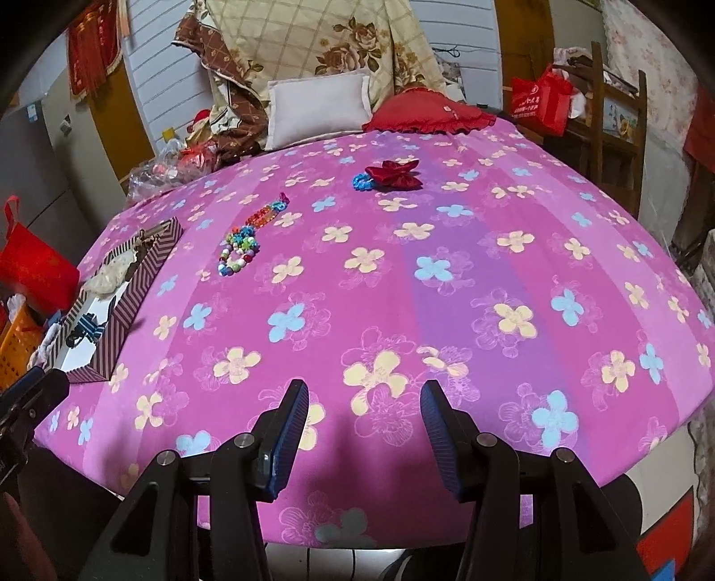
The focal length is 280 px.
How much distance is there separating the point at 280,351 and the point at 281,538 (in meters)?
0.144

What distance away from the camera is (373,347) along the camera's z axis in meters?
0.206

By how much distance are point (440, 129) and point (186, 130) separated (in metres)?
1.185

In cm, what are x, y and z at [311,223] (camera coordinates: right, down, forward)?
(-6.5, -12.4, 34.7)

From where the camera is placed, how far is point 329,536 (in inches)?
4.87

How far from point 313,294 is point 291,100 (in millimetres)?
1023

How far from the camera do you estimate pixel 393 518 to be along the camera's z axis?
0.127 metres

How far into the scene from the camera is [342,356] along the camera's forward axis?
8.12 inches

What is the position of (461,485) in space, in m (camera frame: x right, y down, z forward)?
(0.027, 0.045, 0.060)

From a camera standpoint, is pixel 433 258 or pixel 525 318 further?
pixel 433 258

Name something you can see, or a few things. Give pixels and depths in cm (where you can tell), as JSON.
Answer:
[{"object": "striped box", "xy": [134, 295], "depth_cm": 29.1}, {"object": "red bow", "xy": [393, 174], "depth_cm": 36.7}, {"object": "wooden chair", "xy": [617, 116]}]

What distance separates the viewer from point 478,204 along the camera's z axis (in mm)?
324

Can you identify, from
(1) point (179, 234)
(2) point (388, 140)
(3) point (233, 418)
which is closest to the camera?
(3) point (233, 418)

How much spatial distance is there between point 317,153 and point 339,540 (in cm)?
71.2

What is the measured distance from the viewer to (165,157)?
2.637 feet

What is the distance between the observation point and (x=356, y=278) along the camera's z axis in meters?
0.260

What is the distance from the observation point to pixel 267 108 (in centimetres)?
84.5

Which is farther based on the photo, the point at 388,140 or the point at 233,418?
the point at 388,140
